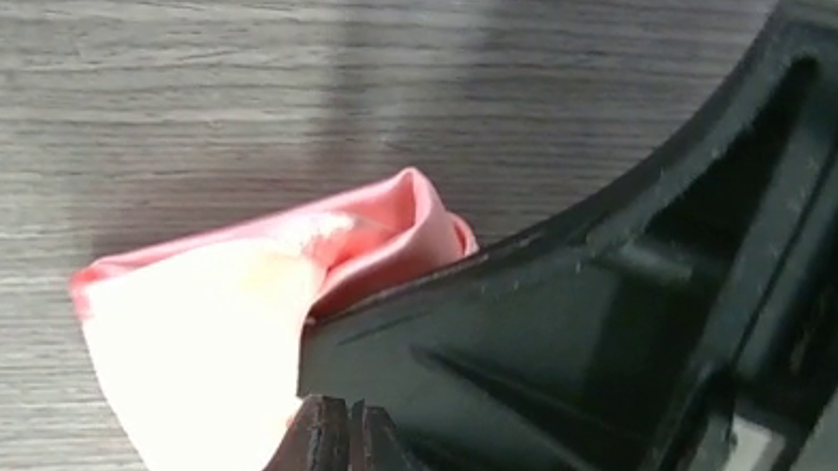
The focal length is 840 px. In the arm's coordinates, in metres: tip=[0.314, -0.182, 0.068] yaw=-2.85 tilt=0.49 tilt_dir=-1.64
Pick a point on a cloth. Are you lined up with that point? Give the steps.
Cloth: pixel (195, 320)
Where the gripper would land: (324, 357)
Offset right in the picture ≈ -0.025 m
Offset up in the picture ≈ 0.002 m
Picture right, in the arm's axes = (cos(yaw), sin(yaw)) = (cos(-2.85), sin(-2.85)) = (-0.958, -0.287)
Picture up, in the arm's axes = (-sin(yaw), cos(yaw)) = (0.287, -0.958)
Move = offset right * picture right + offset up * picture up = -0.025 * (-0.958, -0.287) + 0.002 * (0.287, -0.958) = (0.025, 0.005) m
Goal = tip + move = (0.314, -0.182) + (0.025, 0.005) = (0.339, -0.177) m
Distance to move = sqrt(0.025^2 + 0.005^2) = 0.025 m
Lined up (within 0.02 m)? 0.025 >= 0.02, so no
